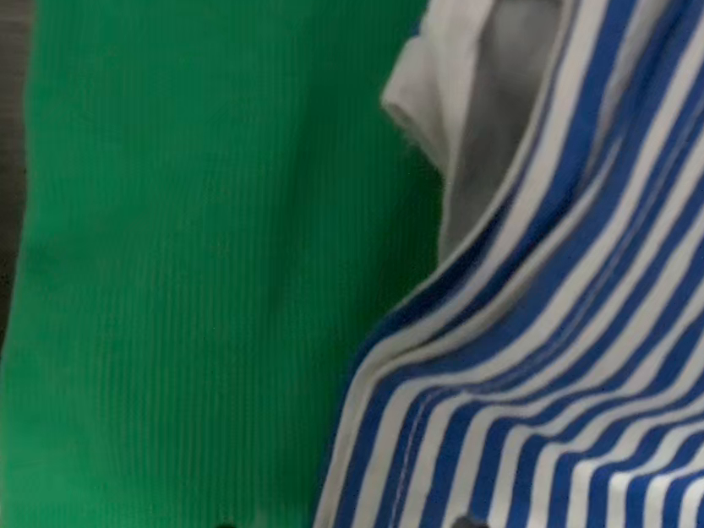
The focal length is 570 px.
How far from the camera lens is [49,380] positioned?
120 mm

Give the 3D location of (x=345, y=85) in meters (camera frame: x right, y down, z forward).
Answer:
(-0.001, -0.035, 0.116)

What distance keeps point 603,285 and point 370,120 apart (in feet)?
0.18

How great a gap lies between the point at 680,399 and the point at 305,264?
76 millimetres

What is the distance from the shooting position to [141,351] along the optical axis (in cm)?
11.9

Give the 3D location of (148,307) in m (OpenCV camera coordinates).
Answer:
(-0.041, 0.008, 0.118)

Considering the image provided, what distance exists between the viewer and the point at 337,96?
116mm

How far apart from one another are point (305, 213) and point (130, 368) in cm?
4.6

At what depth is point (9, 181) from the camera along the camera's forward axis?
0.494 ft

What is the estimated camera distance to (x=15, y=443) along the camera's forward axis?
123 mm

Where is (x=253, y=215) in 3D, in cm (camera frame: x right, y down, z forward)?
(-2.0, -1.0, 11.8)

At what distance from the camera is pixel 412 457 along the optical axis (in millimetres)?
102

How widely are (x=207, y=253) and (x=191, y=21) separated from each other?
0.04m

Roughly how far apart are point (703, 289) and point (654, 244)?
0.01 meters

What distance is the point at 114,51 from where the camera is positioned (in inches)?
4.69

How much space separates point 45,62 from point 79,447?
7.5 cm

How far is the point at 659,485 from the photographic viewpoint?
0.380 ft

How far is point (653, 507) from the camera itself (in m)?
0.12
